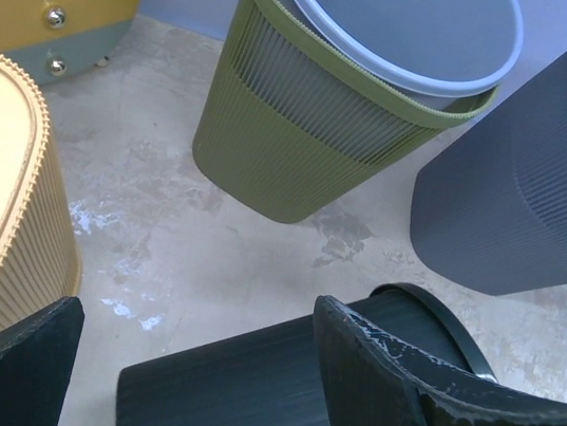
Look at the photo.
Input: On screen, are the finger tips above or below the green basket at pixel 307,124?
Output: In the image, the finger tips are below the green basket at pixel 307,124.
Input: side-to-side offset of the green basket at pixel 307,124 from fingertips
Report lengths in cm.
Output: About 8.8 centimetres right.
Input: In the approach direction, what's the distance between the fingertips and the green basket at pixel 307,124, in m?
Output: Around 0.282 metres forward.
